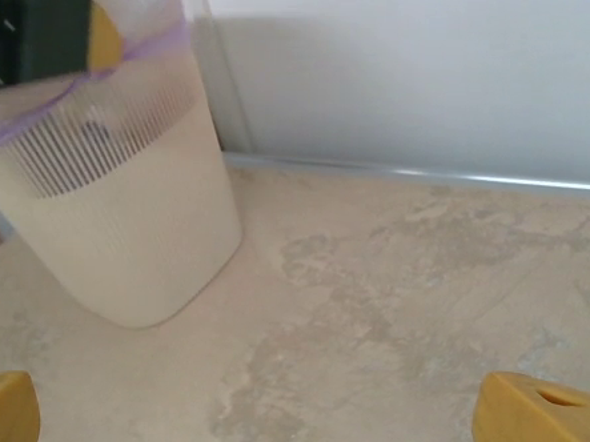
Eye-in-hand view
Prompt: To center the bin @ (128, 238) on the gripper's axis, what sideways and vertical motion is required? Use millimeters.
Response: In the gripper's frame, pointing the fingers straight at the bin @ (128, 238) calls for a shift of 124 millimeters to the left and 184 millimeters down.

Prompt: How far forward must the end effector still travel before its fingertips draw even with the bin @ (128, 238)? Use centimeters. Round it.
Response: 37 centimeters ahead.

